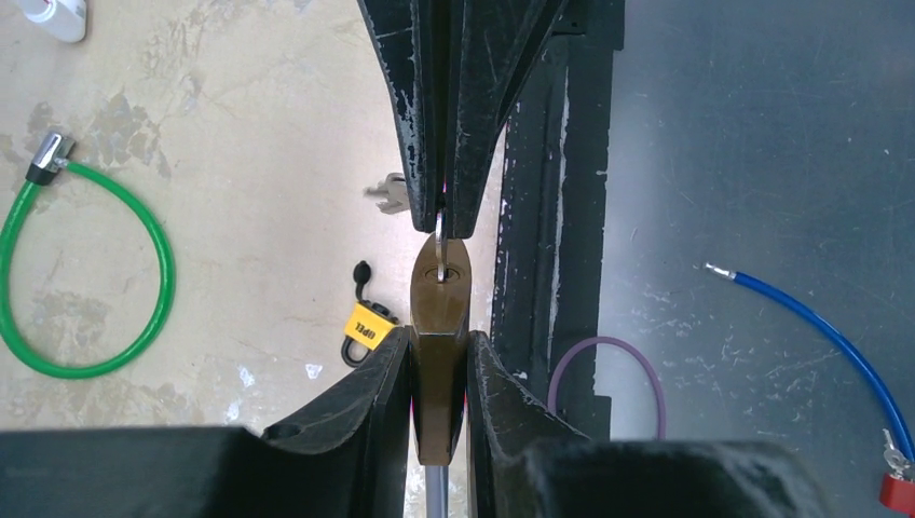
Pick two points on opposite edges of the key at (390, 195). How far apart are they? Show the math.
Physical size ~ 3.9 cm
Endpoints: (381, 181), (401, 211)
Size in the image = sqrt((401 - 381)**2 + (211 - 181)**2) = 36 px
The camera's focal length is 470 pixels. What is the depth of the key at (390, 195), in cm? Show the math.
Depth = focal length * physical size / size in the image = 470 * 3.9 / 36 = 50.9 cm
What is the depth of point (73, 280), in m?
0.488
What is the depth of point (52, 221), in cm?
49.6
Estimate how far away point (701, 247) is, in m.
0.493
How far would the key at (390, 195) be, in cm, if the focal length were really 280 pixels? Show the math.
Depth = focal length * physical size / size in the image = 280 * 3.9 / 36 = 30.3 cm
